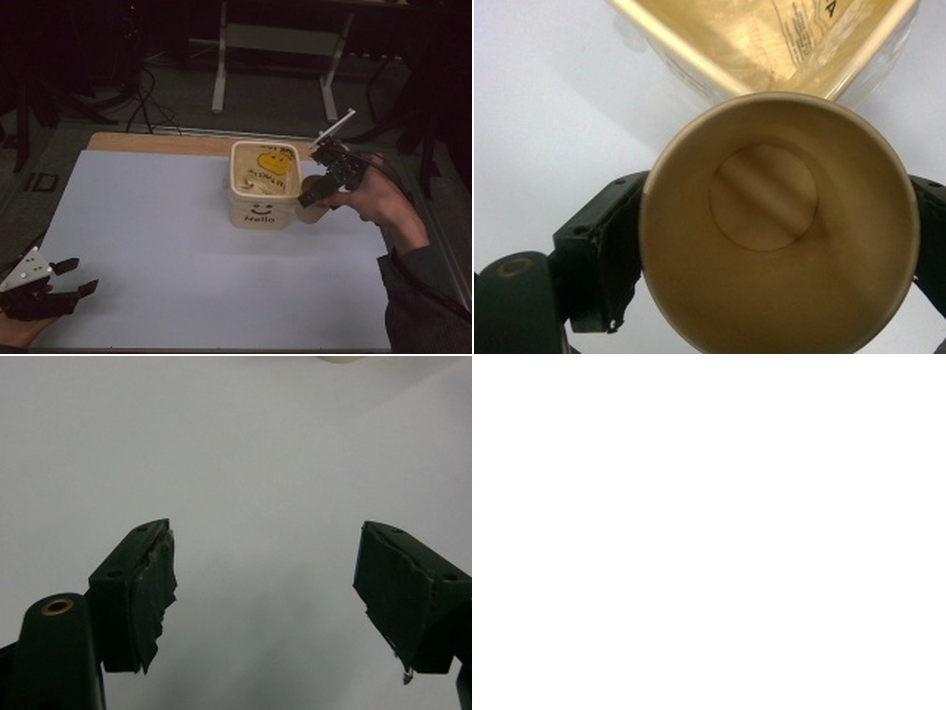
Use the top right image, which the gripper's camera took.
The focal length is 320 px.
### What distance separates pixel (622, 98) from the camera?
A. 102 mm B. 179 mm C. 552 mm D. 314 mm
D.

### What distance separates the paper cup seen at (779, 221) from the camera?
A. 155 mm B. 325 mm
A.

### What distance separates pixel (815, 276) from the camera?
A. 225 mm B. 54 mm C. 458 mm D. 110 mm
D.

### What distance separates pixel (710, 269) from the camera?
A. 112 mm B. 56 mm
A.

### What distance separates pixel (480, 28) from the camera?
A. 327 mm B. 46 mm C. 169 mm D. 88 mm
A.

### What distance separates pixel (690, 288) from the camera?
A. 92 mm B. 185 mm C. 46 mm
A.

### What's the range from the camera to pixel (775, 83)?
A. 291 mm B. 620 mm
A.

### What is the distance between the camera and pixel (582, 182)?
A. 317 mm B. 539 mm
A.

